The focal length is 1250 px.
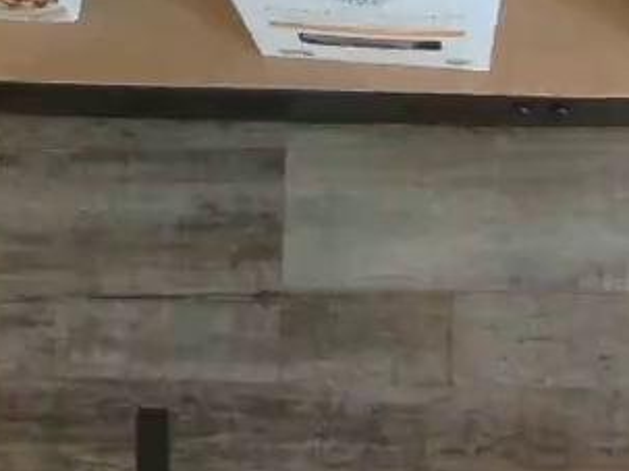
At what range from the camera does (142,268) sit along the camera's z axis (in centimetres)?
72.4

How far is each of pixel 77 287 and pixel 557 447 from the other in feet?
0.943

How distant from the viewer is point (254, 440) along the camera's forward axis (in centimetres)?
70.2

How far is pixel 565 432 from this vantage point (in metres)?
0.683

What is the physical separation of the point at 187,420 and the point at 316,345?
0.277ft

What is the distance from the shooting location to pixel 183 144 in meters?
0.734

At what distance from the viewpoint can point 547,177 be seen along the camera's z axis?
70.7 centimetres

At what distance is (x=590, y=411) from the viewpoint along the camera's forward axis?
0.684 metres

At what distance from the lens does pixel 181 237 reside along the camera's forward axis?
725 millimetres

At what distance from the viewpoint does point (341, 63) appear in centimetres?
65.2

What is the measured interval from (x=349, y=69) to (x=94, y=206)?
18.1 centimetres

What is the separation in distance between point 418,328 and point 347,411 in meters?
0.061

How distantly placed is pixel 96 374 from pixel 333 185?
6.82 inches

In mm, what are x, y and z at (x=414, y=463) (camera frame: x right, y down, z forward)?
(55, 127, 690)

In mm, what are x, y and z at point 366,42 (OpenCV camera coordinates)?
(25, -94, 613)

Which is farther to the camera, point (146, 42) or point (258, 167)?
point (258, 167)

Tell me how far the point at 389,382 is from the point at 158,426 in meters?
0.133

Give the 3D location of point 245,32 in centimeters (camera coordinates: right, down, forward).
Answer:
(-3.6, -10.7, 66.3)

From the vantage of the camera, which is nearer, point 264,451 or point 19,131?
point 264,451

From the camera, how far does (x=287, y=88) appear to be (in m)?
0.660
